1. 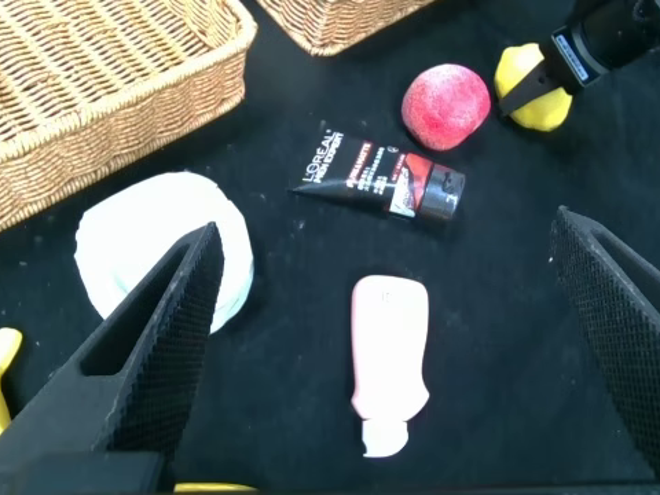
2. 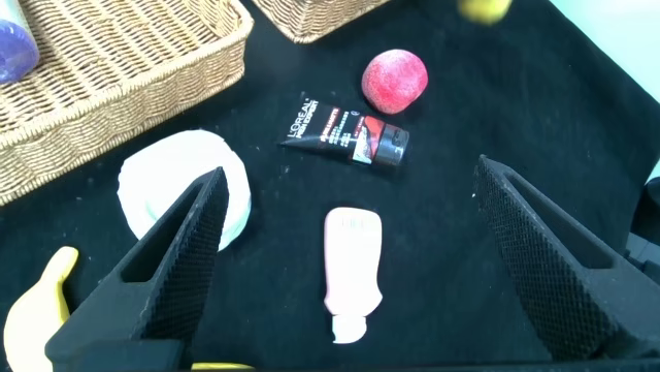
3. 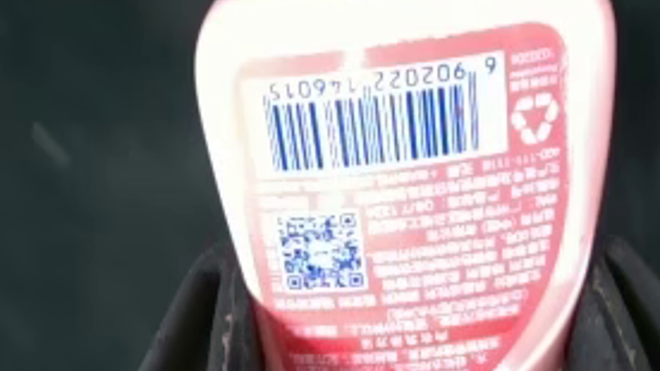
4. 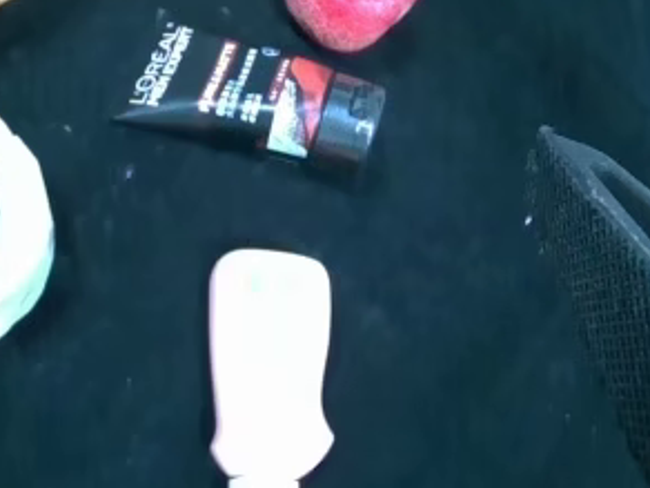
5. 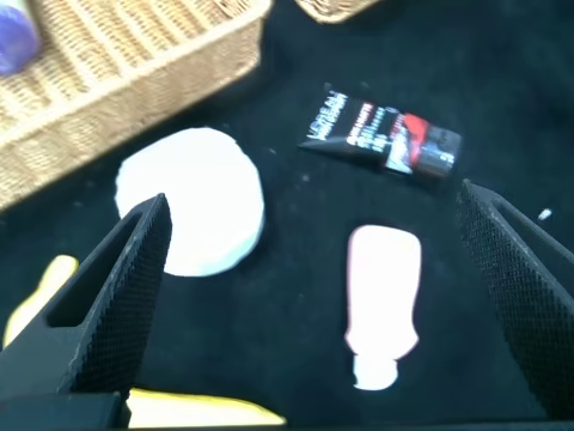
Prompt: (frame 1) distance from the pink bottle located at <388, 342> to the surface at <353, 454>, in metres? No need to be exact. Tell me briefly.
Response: Roughly 0.07 m.

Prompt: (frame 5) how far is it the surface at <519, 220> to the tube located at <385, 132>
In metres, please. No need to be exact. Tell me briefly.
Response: Around 0.23 m, point to point.

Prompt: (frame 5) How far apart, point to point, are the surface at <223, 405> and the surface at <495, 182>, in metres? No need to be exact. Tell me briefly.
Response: 0.31 m or so.

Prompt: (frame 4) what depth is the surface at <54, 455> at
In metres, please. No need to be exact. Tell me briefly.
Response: Roughly 0.28 m from the viewpoint.

